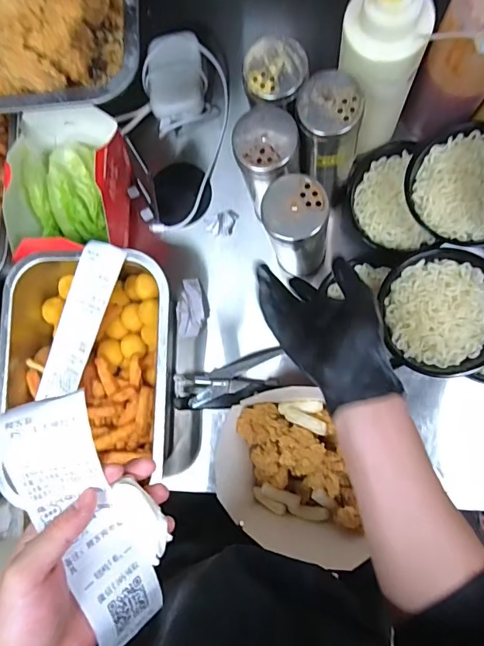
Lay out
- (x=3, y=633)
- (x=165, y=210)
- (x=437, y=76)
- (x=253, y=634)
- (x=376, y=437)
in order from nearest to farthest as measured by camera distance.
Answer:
(x=3, y=633) → (x=253, y=634) → (x=376, y=437) → (x=437, y=76) → (x=165, y=210)

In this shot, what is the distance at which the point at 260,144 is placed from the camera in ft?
1.384

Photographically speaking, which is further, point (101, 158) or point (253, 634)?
point (101, 158)

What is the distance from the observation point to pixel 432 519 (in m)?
0.338

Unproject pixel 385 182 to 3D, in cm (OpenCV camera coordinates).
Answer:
(18.0, -17.6, 56.8)

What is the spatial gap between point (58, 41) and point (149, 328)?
318 mm

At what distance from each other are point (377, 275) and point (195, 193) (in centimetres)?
26.8

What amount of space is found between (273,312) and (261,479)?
0.257 meters

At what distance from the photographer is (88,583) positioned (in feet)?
1.032

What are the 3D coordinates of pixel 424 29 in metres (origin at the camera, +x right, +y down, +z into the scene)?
(0.162, -0.260, 0.402)

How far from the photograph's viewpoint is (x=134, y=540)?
0.343 m

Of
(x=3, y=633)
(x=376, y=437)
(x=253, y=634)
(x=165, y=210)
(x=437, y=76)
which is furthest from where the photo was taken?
(x=165, y=210)

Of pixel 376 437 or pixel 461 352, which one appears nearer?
pixel 376 437

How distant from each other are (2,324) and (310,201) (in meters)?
0.405

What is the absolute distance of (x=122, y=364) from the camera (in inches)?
23.61

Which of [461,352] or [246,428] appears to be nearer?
[461,352]

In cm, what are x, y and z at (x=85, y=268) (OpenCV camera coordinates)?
(-18.9, -6.6, 55.0)

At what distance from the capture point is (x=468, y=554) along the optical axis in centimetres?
33.0

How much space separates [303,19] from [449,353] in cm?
71.3

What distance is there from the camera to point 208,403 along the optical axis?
59.3cm

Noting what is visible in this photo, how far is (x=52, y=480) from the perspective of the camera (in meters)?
0.304

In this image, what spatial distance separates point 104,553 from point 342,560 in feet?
0.843

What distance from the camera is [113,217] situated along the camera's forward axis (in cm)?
56.2
